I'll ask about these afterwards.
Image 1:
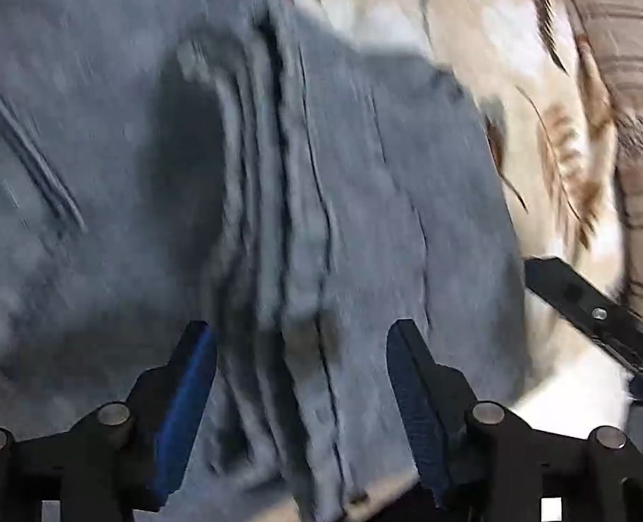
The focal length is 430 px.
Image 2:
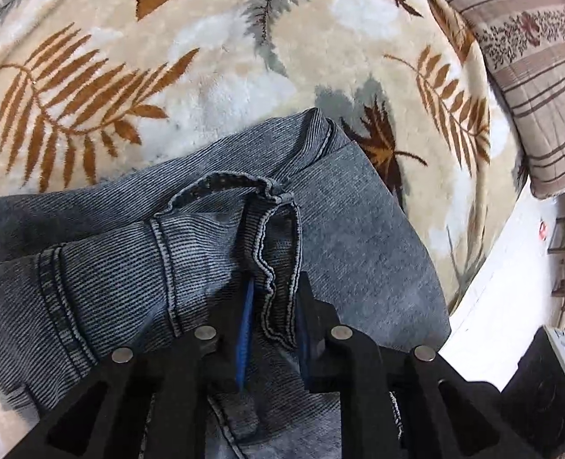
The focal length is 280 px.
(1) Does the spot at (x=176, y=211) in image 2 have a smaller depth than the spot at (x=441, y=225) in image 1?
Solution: yes
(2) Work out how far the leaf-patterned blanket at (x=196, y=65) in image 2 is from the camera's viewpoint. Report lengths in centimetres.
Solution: 15.3 centimetres
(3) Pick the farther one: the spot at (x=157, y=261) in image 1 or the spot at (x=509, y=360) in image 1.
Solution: the spot at (x=509, y=360) in image 1
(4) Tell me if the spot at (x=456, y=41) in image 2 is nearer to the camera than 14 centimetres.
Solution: no
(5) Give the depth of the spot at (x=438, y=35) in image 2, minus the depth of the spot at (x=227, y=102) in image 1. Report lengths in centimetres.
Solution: 11.2 centimetres
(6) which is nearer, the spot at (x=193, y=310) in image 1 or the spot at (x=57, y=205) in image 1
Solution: the spot at (x=57, y=205) in image 1
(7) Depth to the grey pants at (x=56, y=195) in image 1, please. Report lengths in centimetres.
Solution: 10.9 centimetres
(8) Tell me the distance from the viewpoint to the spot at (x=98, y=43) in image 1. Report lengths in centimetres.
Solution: 11.3 centimetres
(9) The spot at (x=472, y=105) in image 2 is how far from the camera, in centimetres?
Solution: 24.4 centimetres
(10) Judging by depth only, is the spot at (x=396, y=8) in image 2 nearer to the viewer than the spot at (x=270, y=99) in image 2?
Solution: no
